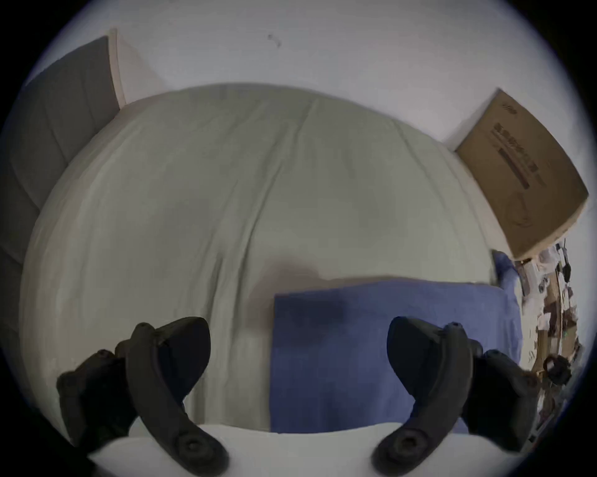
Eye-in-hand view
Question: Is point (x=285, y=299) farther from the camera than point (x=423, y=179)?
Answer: No.

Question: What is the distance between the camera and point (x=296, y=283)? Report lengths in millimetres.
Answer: 130 millimeters.

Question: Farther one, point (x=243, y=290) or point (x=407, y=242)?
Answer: Point (x=407, y=242).

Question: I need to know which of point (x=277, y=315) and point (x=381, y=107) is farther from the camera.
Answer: Point (x=381, y=107).

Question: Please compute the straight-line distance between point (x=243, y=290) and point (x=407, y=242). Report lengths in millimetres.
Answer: 177 millimeters.

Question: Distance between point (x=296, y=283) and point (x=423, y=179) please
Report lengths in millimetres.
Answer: 315 millimeters.

